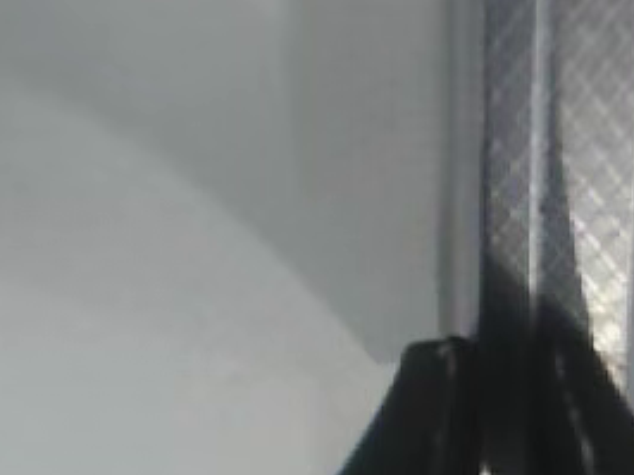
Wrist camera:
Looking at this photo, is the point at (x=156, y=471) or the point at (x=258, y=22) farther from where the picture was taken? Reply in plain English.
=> It would be the point at (x=156, y=471).
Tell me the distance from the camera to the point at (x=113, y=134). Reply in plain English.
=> I'd estimate 119 mm.
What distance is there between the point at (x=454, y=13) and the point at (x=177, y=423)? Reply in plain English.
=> ~56 mm
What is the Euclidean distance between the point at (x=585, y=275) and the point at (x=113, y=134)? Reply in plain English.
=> Roughly 51 mm.
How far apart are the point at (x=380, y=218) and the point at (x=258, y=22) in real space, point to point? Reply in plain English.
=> I get 25 mm.
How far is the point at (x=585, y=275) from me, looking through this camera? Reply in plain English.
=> It's 125 mm away.
